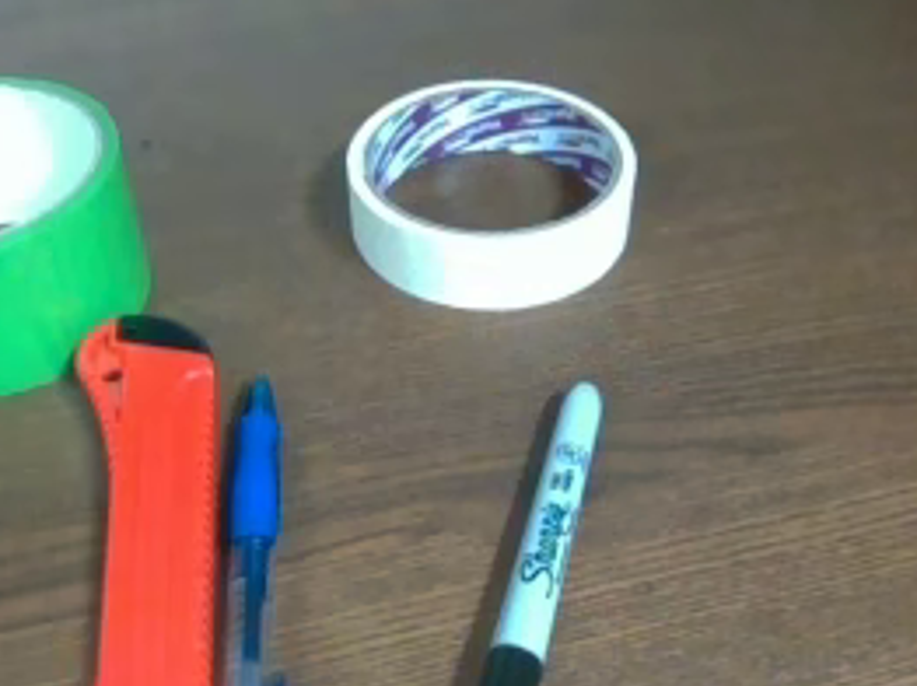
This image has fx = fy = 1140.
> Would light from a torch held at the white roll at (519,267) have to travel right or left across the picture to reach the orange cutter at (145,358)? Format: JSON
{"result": "left"}
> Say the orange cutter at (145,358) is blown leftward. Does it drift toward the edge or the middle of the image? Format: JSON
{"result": "the edge"}
